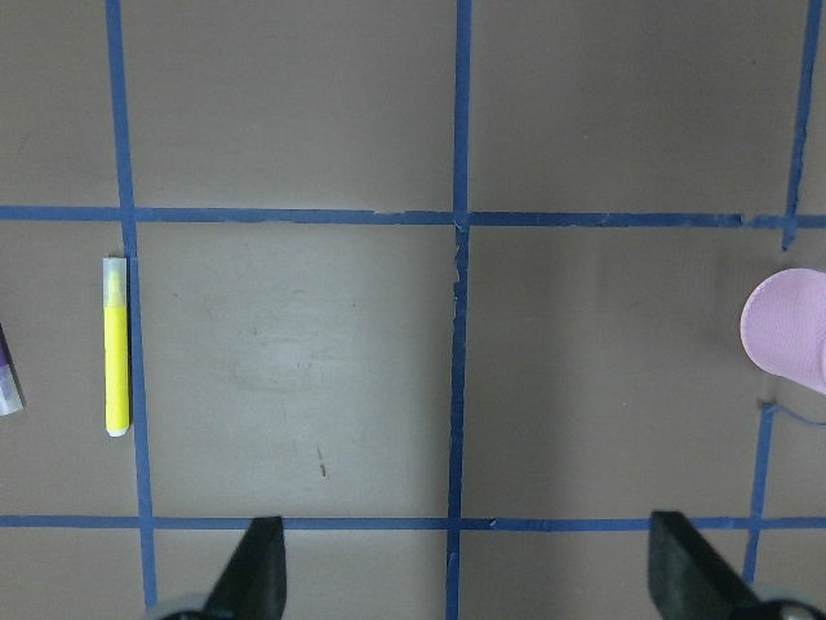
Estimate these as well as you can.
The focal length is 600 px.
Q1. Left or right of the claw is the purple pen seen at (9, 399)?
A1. Left

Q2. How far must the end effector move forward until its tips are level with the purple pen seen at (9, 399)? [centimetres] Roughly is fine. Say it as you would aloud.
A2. Twenty-eight centimetres

